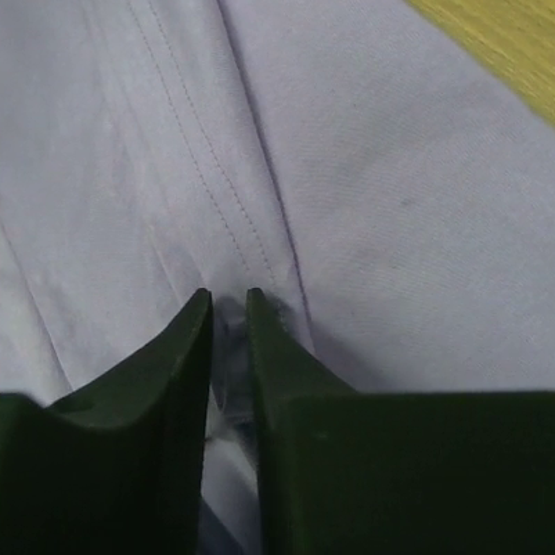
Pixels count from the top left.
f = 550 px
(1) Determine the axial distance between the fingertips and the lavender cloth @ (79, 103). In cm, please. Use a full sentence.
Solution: Projected onto the approach axis, the distance from the fingertips to the lavender cloth @ (79, 103) comes to 7.5 cm.
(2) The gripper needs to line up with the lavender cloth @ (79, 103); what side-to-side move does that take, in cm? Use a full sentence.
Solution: Measured sideways from the fingers, the position of the lavender cloth @ (79, 103) is 5.3 cm to the left.
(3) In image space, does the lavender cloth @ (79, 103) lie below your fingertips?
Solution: No.
